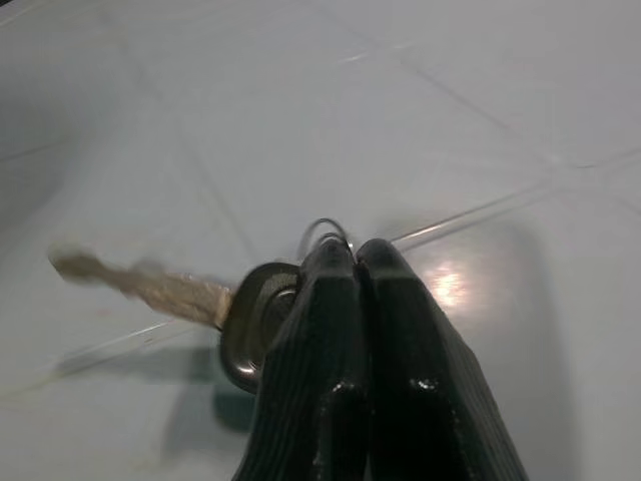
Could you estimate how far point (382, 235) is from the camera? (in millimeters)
About 121 mm.
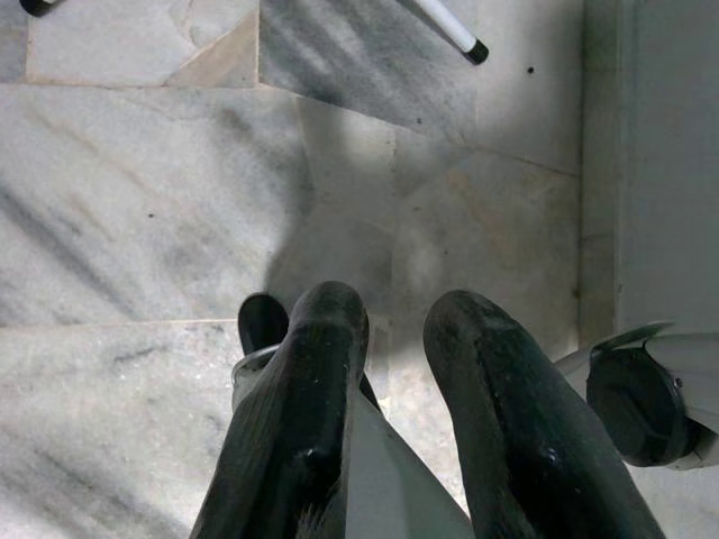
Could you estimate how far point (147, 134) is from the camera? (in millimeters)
About 600 mm.
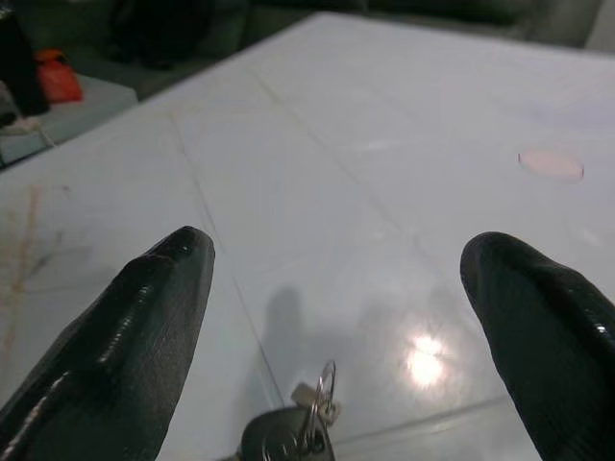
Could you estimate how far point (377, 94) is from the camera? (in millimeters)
About 417 mm.
